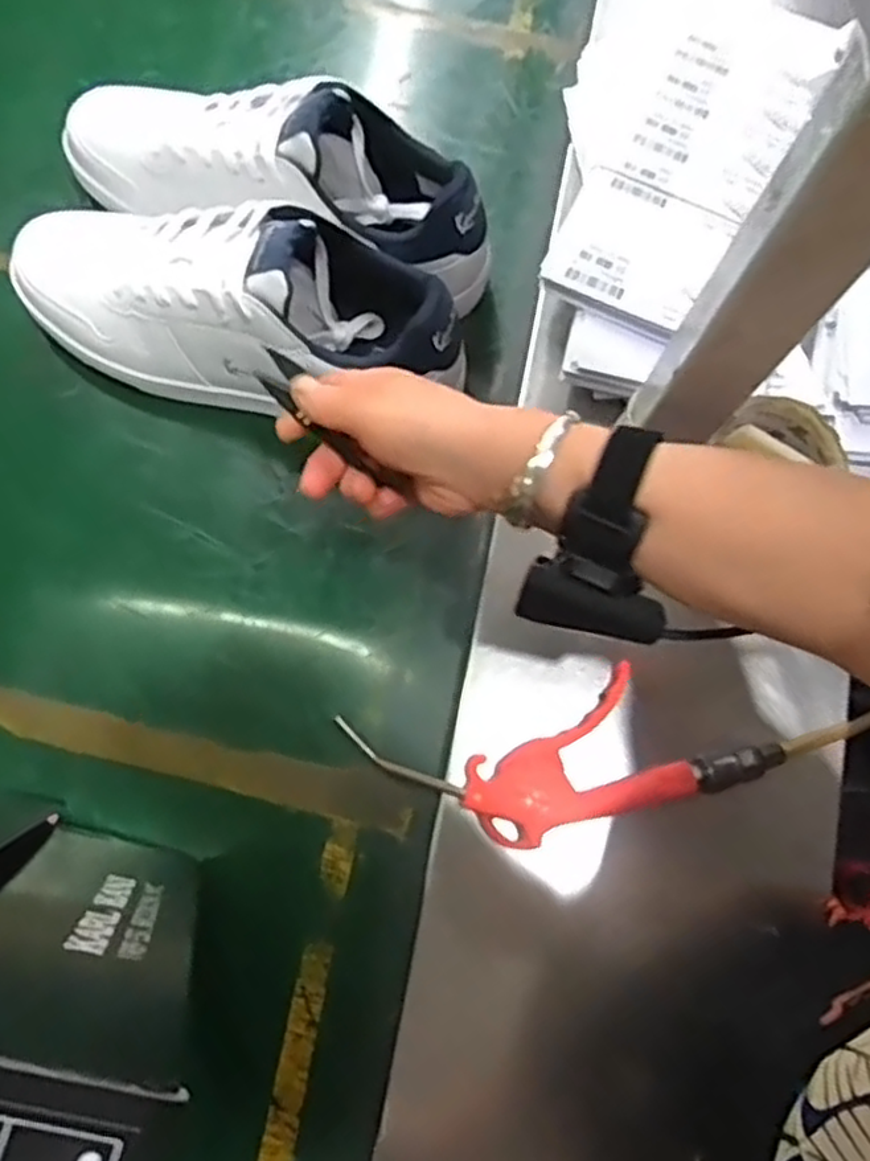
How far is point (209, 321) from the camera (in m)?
0.49
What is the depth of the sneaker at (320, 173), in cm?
56.1
